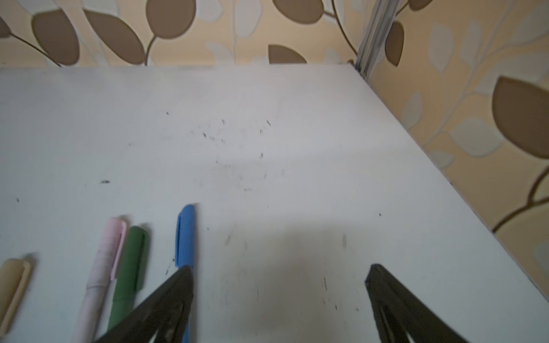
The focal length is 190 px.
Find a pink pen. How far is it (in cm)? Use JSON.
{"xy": [105, 263], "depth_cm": 16.7}
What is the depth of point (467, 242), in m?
0.21
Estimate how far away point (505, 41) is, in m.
0.24
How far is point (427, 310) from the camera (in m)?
0.07
